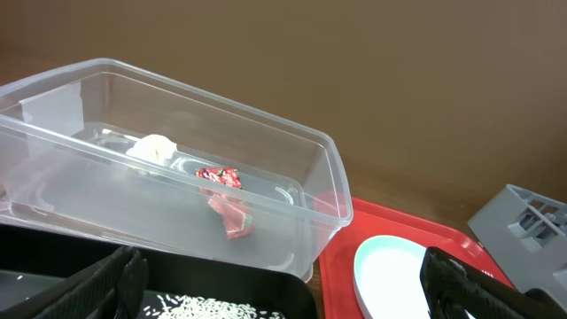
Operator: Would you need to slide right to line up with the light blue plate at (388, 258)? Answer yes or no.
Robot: Yes
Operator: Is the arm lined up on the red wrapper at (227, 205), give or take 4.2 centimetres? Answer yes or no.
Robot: No
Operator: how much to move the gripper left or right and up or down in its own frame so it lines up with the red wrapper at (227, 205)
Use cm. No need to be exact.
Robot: 5 centimetres left and 6 centimetres down
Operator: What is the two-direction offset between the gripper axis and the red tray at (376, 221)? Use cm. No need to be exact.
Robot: 14 centimetres right and 21 centimetres down
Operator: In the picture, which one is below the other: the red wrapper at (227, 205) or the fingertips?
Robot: The fingertips
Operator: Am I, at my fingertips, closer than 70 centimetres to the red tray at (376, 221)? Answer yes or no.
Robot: Yes
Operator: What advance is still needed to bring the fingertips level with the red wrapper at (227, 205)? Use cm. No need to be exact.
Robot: About 13 centimetres
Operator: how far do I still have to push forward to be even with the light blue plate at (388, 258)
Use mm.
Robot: About 210 millimetres
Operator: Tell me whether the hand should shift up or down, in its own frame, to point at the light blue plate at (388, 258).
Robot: Down
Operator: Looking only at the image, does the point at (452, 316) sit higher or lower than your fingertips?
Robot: Lower
